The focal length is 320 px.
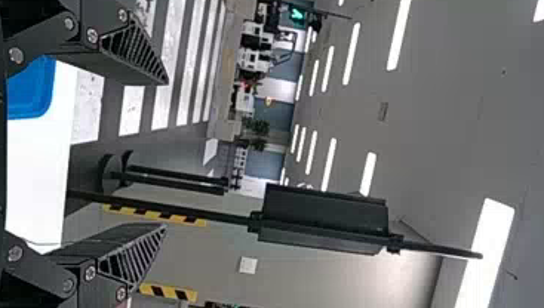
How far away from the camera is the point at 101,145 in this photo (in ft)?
7.364

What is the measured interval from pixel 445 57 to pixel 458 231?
1657 mm

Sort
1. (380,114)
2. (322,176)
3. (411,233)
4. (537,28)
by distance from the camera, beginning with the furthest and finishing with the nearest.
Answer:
(322,176) → (380,114) → (411,233) → (537,28)

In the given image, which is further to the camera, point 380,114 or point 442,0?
point 380,114

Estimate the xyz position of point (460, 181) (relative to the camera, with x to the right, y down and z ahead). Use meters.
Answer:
(1.477, 0.216, 2.483)

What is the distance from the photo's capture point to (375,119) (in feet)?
15.049

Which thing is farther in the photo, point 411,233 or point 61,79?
point 411,233

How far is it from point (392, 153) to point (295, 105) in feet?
22.113

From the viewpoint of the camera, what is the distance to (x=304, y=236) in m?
1.765

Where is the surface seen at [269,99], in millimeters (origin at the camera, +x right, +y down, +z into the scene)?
(-92, -1750, 10390)

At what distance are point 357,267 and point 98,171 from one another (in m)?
2.068

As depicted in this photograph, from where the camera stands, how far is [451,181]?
2596mm

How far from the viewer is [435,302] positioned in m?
2.513

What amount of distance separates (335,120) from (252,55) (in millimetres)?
3496

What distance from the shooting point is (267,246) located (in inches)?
97.64

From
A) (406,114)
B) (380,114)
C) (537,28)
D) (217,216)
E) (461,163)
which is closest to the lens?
(217,216)

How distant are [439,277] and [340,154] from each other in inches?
149.46

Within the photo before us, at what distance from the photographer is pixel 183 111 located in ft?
14.112

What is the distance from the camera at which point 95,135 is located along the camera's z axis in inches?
84.33

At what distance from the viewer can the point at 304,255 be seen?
249.6cm

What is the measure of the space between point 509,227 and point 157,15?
10.063 ft

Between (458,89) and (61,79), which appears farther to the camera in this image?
(458,89)

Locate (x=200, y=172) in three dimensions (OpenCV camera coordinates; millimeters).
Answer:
(-1462, 383, 6634)
